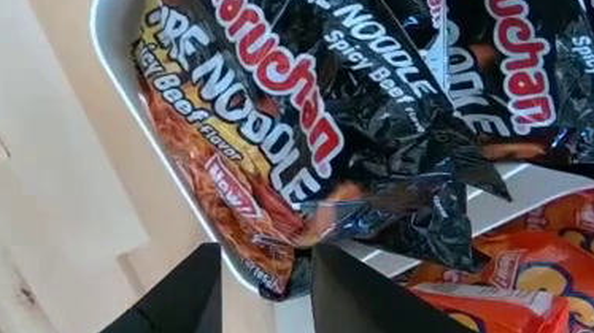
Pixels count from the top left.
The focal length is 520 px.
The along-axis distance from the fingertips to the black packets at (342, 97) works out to 1.7 in.
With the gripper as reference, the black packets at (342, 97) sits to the right.
